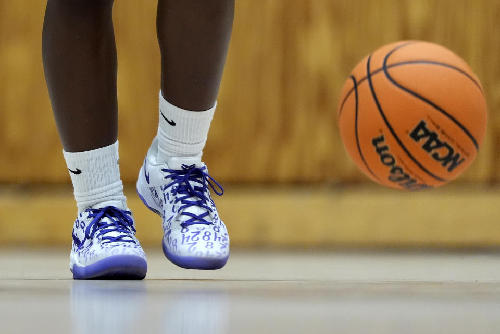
Would the shoe sole at column 182, row 259 go between two walls 13cm apart? Format: JSON
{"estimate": true}

What would you say the width of the basketball shoe at column 185, row 210 is? Report lengths in centimetres. Round it. Format: JSON
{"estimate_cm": 10}

Does the orange basketball at column 413, row 115 surpass 31cm in width? Format: JSON
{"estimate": false}

